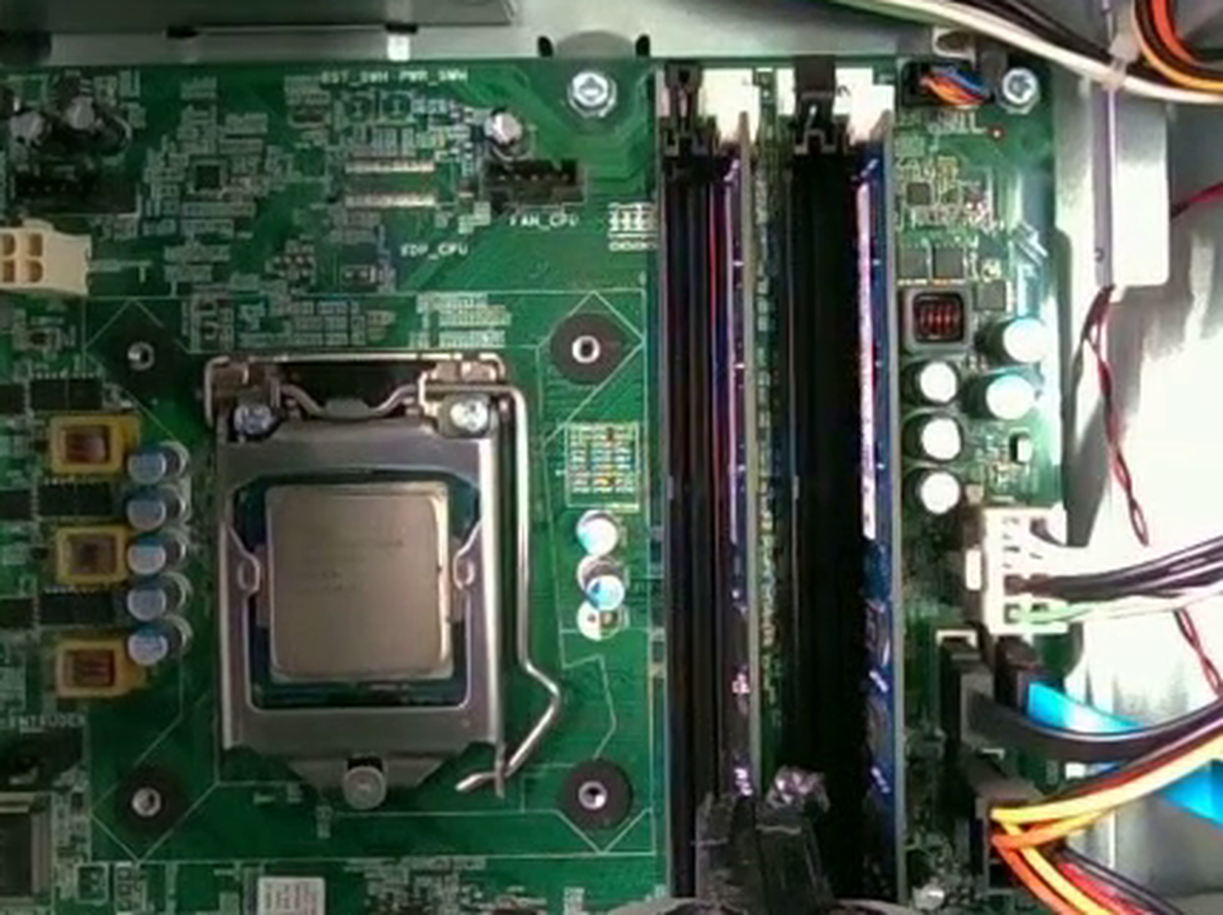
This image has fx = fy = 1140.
1. Grasp planning: width of the processor socket at 357,594, in cm? Digits only.
2.9
2. Q: distance between the green motherboard at 206,186 and the processor socket at 357,594, in cm? Digits only.
7.3
